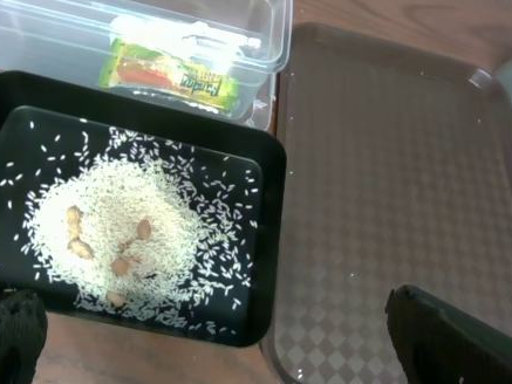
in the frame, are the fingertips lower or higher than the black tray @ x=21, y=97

lower

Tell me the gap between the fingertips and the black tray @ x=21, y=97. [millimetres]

332 mm

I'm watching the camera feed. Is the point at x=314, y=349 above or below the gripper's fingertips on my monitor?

below

